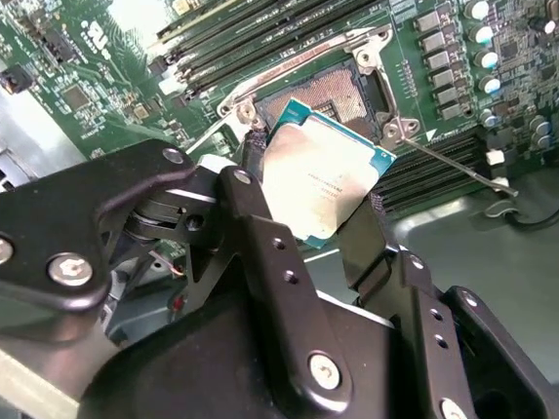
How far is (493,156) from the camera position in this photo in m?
0.216

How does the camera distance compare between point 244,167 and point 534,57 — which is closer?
point 244,167

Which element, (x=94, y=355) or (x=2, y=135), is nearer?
(x=94, y=355)

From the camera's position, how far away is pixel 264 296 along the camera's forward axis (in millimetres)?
71

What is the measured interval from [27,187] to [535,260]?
0.740 feet

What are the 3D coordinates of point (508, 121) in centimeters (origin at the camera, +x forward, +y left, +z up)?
(22.3, -13.4, 5.2)

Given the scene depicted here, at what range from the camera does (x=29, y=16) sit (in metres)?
0.194

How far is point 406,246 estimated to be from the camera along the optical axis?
251mm

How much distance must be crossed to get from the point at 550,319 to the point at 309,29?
0.180 metres

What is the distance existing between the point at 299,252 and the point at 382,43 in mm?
155

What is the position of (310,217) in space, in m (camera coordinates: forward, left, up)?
(0.155, -0.012, -0.003)

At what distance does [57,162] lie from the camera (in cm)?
25.9

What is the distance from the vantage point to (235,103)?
8.49 inches

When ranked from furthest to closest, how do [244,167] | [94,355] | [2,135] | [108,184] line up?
[2,135], [244,167], [108,184], [94,355]

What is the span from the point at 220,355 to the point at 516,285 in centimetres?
18.7

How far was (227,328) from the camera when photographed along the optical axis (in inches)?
2.67

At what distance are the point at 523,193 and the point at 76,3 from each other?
0.273 meters

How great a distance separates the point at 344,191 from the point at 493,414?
8.3 centimetres

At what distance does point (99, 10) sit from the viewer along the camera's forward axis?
0.630 ft

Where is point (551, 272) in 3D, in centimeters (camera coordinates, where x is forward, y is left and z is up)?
(19.3, -13.7, -3.2)

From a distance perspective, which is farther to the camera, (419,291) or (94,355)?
(419,291)

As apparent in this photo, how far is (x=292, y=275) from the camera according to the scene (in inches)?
3.11

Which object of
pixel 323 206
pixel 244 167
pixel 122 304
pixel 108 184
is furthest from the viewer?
pixel 122 304
